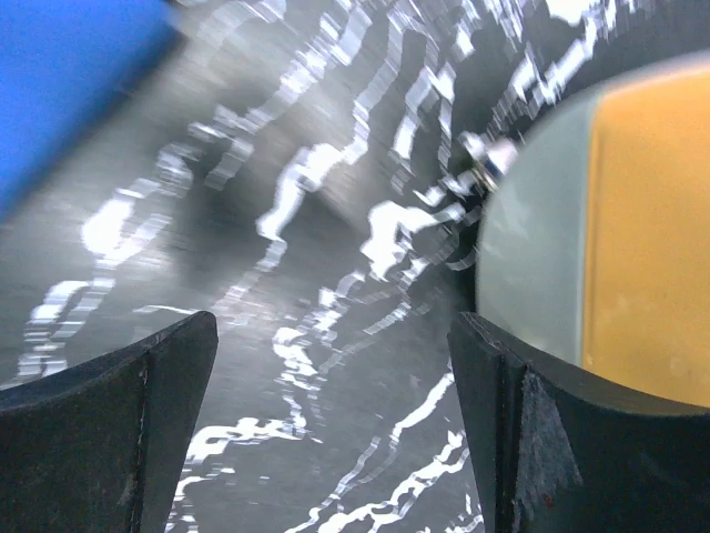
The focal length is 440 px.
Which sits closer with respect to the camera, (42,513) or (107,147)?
(42,513)

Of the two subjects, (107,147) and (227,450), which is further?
(227,450)

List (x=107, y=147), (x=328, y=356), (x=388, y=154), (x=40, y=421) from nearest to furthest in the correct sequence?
1. (x=40, y=421)
2. (x=107, y=147)
3. (x=388, y=154)
4. (x=328, y=356)

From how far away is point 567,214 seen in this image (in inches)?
5.82

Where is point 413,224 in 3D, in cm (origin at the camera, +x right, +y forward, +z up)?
(3.0, 22.5, 2.3)

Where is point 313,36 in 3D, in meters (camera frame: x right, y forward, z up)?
(-0.018, 0.184, 0.100)

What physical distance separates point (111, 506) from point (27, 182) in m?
0.15

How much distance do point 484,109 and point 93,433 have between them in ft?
0.68

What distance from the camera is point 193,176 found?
19.0cm

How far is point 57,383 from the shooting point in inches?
3.32

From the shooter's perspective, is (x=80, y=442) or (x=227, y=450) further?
(x=227, y=450)

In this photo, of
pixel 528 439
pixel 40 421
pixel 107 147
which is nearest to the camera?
pixel 40 421

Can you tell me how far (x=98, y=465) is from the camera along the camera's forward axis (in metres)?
0.08

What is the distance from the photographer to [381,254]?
226 millimetres

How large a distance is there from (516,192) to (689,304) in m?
0.07

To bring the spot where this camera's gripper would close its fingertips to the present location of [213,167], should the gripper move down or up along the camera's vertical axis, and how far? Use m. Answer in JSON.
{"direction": "up", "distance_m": 0.062}

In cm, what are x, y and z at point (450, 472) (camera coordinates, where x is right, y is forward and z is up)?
(6.4, 29.3, -13.6)

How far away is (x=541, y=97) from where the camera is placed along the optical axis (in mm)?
221

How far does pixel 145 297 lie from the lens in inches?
7.93

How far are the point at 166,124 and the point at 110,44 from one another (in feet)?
0.11

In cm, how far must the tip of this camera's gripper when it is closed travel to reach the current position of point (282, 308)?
7.8

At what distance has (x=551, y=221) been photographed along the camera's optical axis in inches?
6.10

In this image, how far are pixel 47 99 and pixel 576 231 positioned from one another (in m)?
0.20

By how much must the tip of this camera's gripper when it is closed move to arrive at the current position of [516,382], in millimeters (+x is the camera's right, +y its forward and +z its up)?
(42, -59, -7)

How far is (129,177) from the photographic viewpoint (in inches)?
7.22

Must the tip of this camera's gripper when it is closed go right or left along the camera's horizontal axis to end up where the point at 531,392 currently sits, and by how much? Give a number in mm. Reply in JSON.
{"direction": "right", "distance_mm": 42}

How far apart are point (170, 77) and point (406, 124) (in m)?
0.10
